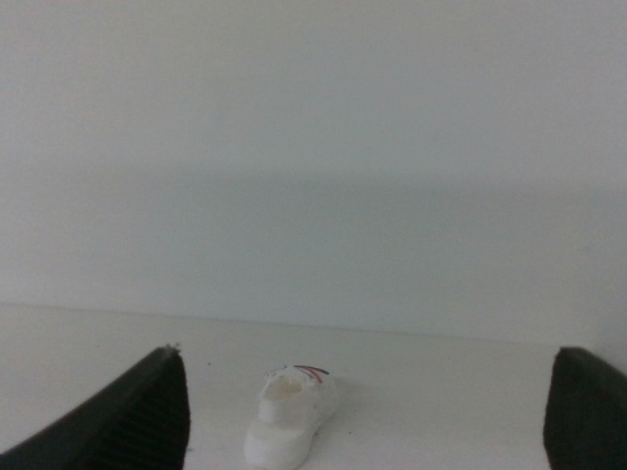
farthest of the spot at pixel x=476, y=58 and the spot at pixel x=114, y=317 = spot at pixel x=114, y=317
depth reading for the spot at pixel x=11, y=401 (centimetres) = 51.3
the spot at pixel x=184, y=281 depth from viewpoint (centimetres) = 67.2
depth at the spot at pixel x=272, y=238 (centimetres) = 64.0
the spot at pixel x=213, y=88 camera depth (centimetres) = 59.5
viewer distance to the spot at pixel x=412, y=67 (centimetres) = 56.4
